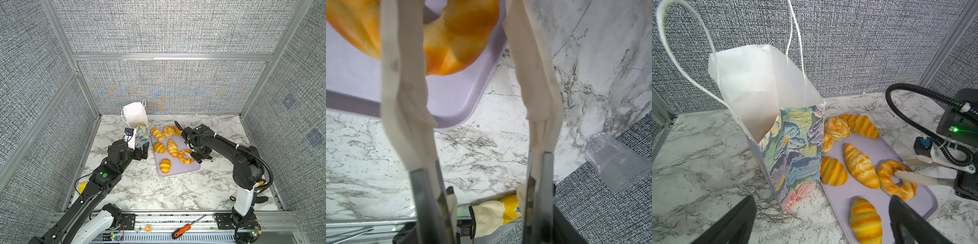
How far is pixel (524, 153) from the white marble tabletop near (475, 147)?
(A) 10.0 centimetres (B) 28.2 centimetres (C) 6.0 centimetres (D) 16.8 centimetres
A

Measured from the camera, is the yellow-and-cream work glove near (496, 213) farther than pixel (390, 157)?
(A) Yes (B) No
A

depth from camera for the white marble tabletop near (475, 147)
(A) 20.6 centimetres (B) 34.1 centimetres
A

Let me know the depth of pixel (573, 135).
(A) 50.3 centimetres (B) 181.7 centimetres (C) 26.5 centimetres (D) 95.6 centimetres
C

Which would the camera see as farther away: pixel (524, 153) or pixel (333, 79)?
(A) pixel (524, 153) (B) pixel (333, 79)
A

